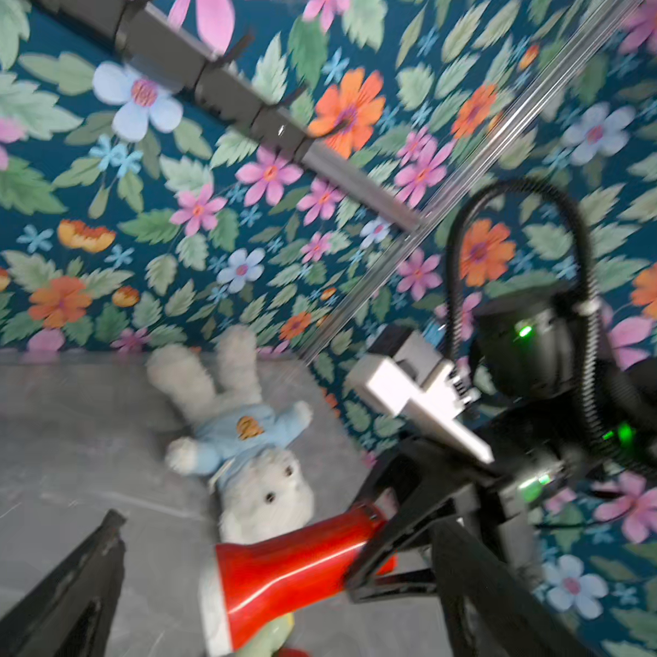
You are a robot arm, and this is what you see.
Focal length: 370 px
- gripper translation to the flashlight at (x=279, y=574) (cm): left: 0.4; down: 9.5; forward: 4.9
